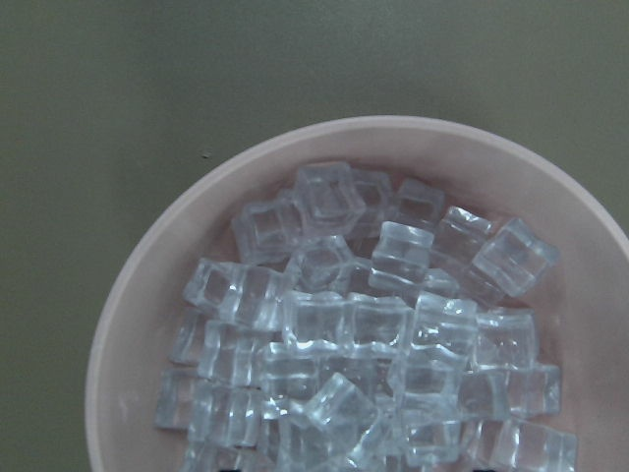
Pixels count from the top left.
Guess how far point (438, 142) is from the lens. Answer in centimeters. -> 15.5cm.
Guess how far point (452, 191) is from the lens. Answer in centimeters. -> 18.8cm.
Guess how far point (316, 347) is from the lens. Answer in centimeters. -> 18.5cm.
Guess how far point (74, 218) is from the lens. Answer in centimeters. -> 24.2cm.
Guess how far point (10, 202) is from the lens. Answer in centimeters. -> 24.0cm.
